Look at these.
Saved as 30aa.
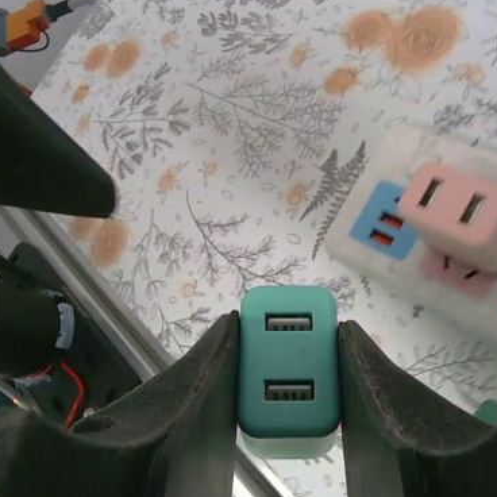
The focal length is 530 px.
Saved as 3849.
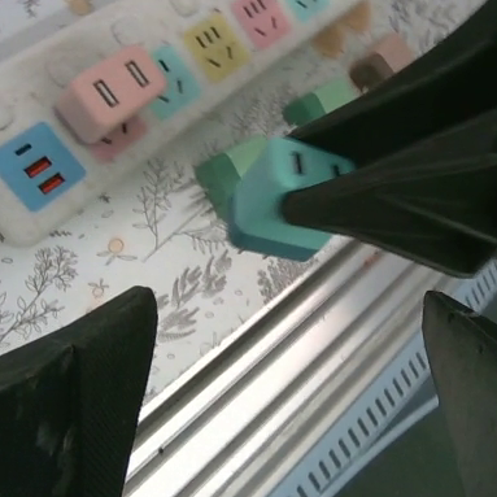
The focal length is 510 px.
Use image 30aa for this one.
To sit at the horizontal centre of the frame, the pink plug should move left.
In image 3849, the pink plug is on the left.
